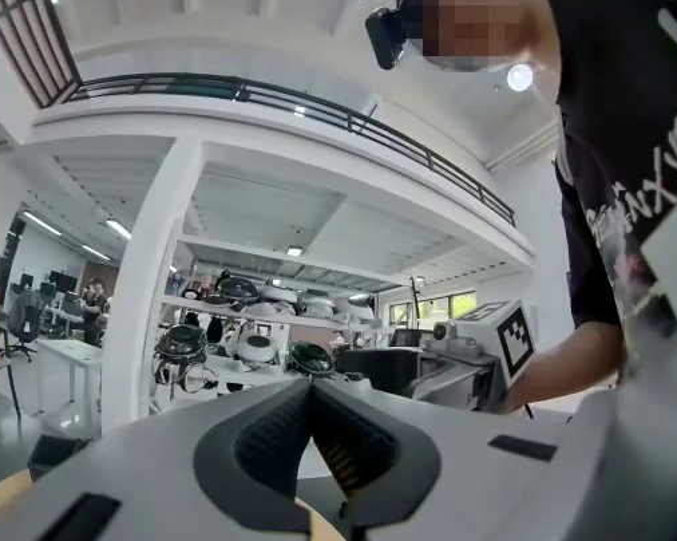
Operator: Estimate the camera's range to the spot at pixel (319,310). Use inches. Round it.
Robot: 59 inches
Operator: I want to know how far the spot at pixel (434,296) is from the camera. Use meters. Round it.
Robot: 5.54 meters
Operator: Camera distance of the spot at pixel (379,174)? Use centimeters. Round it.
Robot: 185 centimeters
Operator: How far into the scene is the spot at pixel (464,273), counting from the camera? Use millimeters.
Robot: 4674 millimeters
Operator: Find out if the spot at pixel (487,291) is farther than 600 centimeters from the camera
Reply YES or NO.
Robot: NO
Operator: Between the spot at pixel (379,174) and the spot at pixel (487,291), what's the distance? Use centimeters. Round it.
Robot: 397 centimeters
